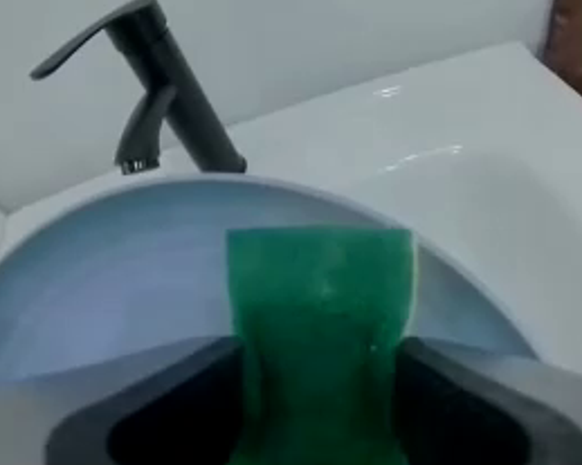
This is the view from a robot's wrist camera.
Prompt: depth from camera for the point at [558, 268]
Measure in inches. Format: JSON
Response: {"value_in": 8.4}

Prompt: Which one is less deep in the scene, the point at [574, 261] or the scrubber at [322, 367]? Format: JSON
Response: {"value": "scrubber at [322, 367]"}

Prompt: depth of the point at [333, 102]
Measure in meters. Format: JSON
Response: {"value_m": 0.336}

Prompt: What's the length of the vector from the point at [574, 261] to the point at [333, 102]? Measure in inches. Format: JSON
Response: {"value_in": 10.5}

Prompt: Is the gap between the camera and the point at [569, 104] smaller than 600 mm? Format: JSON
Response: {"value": true}

